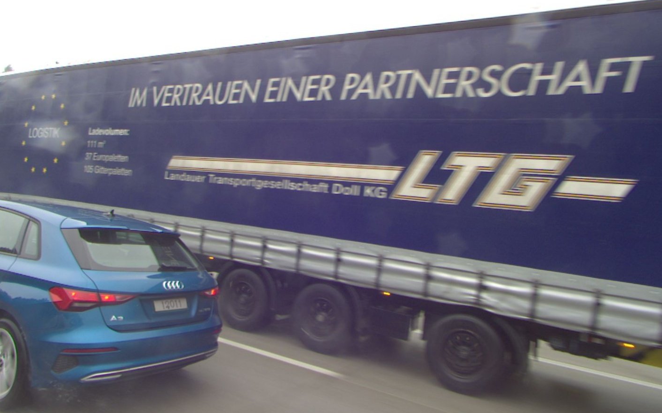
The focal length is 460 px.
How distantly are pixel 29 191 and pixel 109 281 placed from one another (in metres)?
8.08

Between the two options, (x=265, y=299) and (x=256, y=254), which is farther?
(x=256, y=254)

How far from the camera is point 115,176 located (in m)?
7.95

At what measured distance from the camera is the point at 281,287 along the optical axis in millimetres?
3189

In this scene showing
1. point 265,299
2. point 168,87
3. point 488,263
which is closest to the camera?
point 265,299

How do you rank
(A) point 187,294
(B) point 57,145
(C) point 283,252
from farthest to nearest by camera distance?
(B) point 57,145 > (C) point 283,252 > (A) point 187,294

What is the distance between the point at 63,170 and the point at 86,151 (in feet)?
2.37

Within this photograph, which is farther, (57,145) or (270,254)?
(57,145)

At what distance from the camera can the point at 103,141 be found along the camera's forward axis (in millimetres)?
8345

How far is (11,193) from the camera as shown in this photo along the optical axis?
9.46 metres

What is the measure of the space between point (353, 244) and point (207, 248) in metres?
3.18

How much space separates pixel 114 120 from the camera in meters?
8.18

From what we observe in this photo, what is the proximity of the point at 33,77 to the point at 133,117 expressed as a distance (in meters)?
3.57

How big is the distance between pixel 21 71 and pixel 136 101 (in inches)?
157

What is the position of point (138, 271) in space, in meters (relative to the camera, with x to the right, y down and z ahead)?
(-1.19, 0.39, 2.78)

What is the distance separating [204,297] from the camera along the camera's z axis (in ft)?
8.07

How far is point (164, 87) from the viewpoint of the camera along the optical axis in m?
7.69

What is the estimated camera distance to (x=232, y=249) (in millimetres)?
2804

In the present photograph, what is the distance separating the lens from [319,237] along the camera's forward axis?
598 centimetres

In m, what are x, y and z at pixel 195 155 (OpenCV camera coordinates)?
(-2.12, -0.77, 7.20)

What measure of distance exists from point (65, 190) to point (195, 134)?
10.8ft

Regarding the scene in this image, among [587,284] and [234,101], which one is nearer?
[587,284]

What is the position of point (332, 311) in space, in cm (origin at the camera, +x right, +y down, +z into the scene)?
(1, 71, 323)
